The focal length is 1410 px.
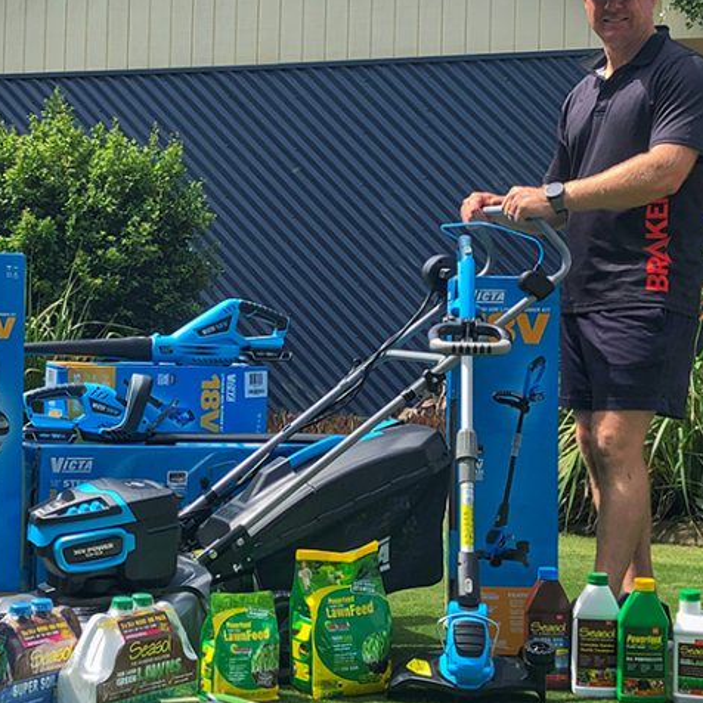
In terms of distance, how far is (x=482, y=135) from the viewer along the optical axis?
12499 mm

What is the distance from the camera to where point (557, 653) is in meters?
3.94

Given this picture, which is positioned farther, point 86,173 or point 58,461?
point 86,173

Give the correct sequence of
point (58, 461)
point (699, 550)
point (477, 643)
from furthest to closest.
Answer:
point (699, 550) > point (58, 461) > point (477, 643)

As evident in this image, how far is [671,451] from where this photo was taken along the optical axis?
7.95 metres

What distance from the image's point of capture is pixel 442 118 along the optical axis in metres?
12.6

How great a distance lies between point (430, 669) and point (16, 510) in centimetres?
144

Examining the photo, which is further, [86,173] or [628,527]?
[86,173]

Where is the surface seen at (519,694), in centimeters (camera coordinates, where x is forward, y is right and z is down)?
(376, 45, 92)

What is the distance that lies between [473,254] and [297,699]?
4.56 feet

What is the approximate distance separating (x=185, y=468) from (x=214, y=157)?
8565mm

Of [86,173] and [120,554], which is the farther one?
[86,173]

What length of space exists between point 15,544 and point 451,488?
53.4 inches

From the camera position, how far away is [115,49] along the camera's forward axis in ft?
43.8

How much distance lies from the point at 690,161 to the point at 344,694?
1774 mm

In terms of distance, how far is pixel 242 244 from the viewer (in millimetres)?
12888

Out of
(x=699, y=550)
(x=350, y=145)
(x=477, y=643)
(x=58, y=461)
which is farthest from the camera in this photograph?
(x=350, y=145)

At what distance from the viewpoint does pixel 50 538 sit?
399 cm

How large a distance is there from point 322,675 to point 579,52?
372 inches

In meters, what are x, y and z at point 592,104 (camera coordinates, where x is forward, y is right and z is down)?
(4.38, 0.74, -0.76)

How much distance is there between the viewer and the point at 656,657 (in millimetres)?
3736

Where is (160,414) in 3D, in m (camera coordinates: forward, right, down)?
(5.03, -0.69, 0.23)

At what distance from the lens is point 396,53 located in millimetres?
12661
